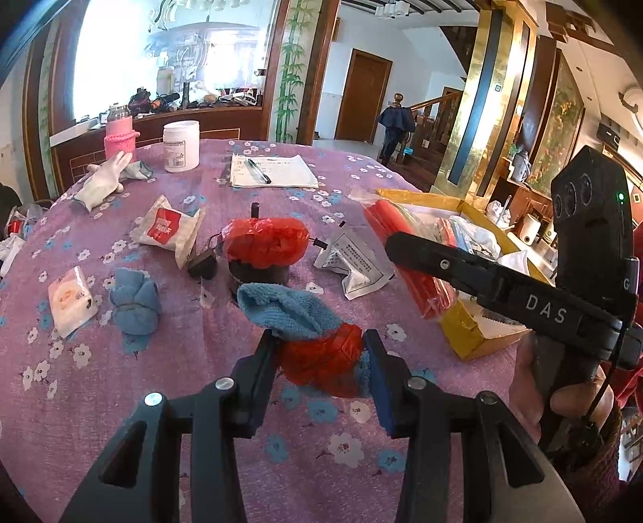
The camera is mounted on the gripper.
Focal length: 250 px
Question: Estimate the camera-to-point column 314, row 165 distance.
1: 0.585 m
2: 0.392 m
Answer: 1

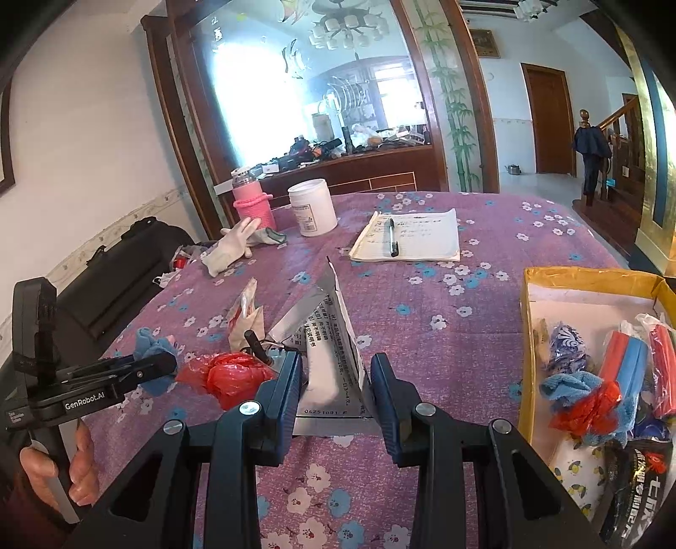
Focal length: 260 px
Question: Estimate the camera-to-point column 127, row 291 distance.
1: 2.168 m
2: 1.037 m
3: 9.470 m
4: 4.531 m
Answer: 2

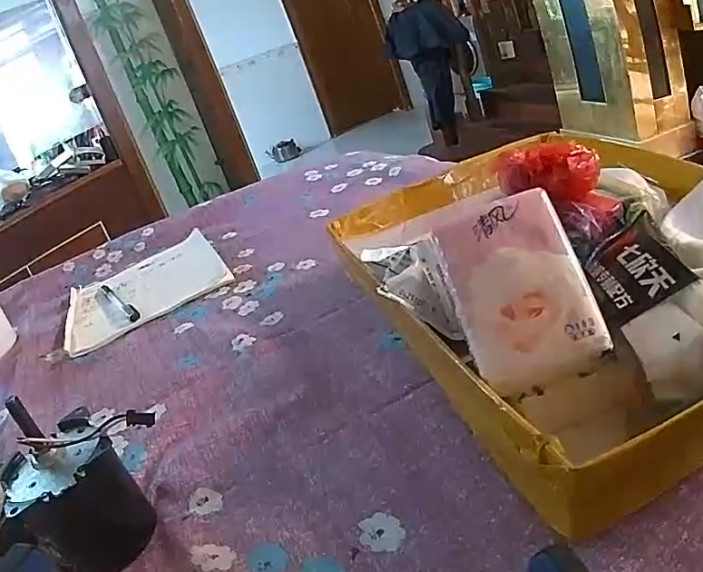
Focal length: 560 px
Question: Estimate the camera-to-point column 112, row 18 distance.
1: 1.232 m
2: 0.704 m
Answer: 1

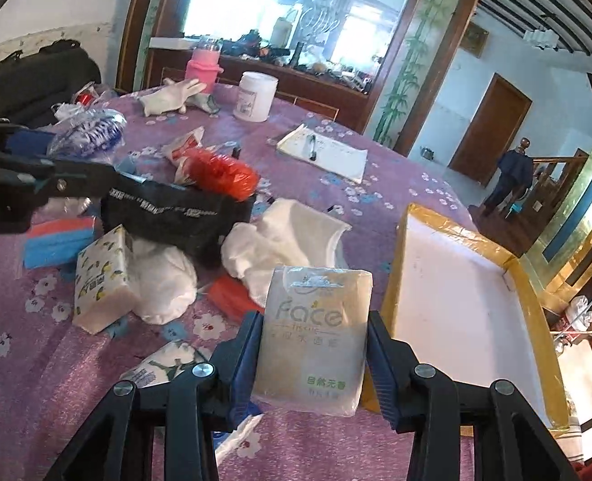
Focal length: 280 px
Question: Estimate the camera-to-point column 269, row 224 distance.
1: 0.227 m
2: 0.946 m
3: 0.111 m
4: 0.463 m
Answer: 1

